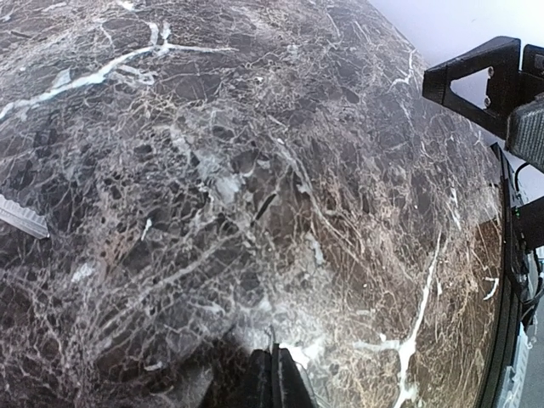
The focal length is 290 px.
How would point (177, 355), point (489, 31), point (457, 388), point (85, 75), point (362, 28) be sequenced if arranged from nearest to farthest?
point (177, 355), point (85, 75), point (457, 388), point (362, 28), point (489, 31)

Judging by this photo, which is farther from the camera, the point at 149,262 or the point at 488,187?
the point at 488,187

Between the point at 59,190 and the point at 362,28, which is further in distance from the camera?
the point at 362,28

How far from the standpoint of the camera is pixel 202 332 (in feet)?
0.319

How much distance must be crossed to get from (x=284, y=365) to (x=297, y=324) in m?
0.039

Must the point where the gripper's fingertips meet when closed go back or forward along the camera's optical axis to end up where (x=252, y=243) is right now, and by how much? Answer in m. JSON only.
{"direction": "forward", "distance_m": 0.028}

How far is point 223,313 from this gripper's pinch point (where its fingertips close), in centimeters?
2.5

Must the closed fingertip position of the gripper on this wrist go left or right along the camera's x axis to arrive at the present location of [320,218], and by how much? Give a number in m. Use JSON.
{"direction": "right", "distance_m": 0.025}

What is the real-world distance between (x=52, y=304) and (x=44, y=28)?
143 mm

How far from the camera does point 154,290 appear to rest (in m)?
0.095

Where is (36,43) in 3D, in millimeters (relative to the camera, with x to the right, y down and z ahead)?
(-119, -84, 102)

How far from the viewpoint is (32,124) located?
0.301 ft

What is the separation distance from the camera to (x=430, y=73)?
12.4 centimetres

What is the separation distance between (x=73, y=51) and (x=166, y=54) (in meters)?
0.051

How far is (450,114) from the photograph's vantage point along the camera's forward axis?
0.318 meters

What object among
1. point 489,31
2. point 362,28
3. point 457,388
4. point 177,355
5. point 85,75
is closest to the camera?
point 177,355

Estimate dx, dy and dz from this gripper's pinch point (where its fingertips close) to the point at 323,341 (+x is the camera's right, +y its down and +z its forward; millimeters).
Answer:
(23, 6, 25)

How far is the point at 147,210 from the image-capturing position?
10.5 centimetres

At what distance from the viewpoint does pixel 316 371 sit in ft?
0.362

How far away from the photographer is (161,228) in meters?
0.105

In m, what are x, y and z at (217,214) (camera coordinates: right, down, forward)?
(-0.019, 0.004, 0.118)

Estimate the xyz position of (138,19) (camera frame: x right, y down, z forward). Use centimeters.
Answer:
(-7.5, -11.1, 13.8)

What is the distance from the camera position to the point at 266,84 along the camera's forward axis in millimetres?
163

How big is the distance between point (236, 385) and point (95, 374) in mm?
51

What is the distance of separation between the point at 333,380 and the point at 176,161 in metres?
0.118

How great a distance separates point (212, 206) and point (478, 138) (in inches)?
16.78

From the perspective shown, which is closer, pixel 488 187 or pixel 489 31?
pixel 488 187
